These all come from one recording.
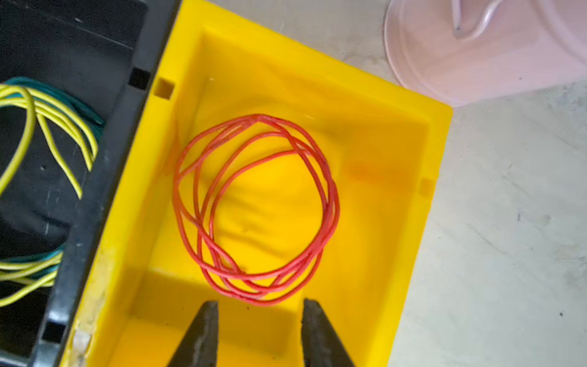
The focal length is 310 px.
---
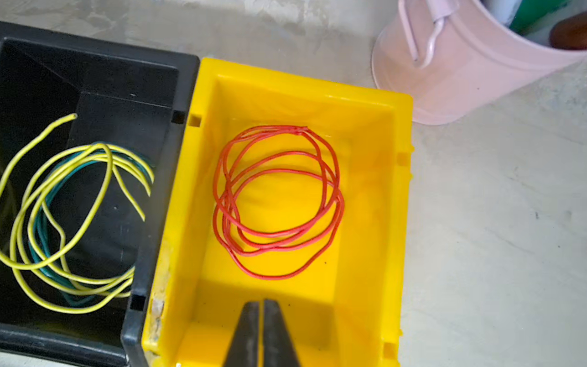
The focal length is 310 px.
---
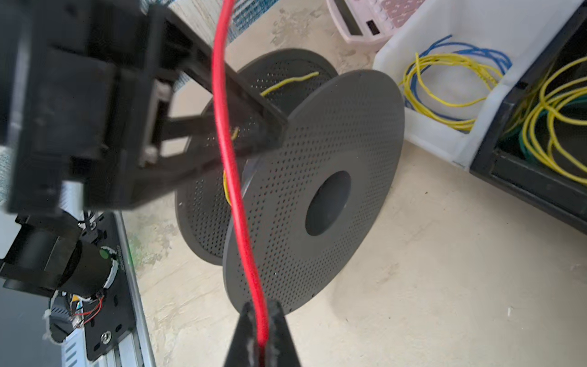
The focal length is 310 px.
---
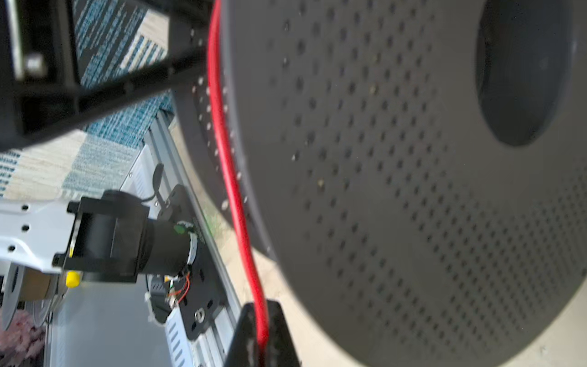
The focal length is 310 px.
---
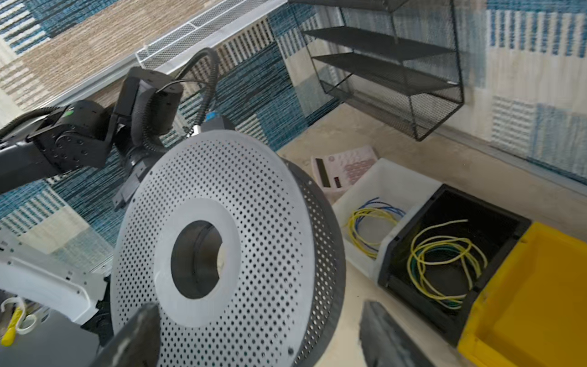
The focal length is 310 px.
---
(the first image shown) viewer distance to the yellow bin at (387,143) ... 15.7 cm
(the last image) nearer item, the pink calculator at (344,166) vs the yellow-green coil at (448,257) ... the yellow-green coil
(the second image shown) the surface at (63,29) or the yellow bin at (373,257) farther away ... the surface at (63,29)
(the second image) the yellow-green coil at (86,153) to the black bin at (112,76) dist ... 4.8 cm
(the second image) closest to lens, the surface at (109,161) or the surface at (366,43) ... the surface at (109,161)
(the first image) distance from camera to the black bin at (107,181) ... 10.5 cm
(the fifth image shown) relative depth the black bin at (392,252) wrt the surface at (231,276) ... 33.7 cm
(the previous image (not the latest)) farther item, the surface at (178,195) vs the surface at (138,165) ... the surface at (138,165)
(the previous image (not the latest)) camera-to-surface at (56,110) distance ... 7.4 cm
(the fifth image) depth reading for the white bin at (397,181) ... 60.8 cm
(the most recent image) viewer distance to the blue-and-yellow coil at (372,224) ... 61.0 cm
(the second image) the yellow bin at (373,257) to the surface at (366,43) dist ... 16.7 cm
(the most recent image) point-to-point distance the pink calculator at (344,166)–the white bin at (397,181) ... 14.3 cm
